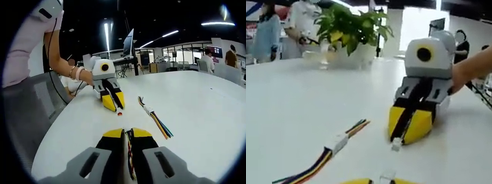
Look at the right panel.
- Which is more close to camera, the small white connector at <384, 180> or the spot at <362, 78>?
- The small white connector at <384, 180>.
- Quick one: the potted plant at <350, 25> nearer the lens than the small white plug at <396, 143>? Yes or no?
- No.
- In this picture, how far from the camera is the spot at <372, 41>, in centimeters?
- Approximately 75.3 centimeters.
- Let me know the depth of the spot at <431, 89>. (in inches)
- Approximately 10.2 inches.
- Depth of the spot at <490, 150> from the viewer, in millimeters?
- Approximately 166 millimeters.
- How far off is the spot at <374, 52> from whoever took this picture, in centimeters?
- Approximately 77.7 centimeters.
